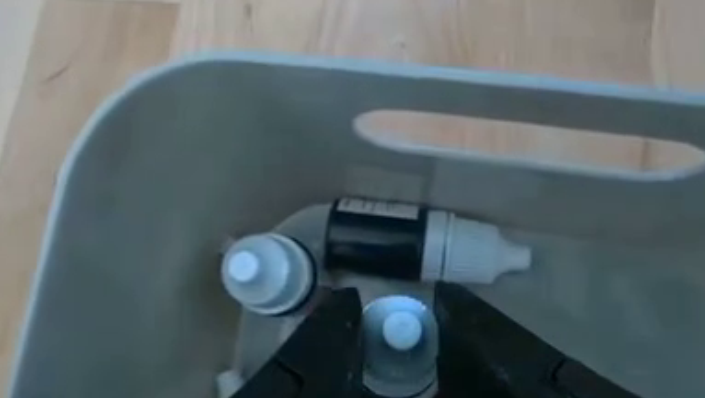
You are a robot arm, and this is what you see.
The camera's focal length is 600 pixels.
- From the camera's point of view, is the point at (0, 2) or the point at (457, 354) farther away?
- The point at (0, 2) is farther.
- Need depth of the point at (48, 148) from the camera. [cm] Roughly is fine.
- 19 cm from the camera.
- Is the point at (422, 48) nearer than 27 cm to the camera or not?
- yep
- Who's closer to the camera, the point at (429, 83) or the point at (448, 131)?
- The point at (429, 83) is the nearer one.
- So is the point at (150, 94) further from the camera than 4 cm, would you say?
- yep
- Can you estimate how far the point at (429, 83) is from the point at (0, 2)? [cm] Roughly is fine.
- Estimated: 18 cm.
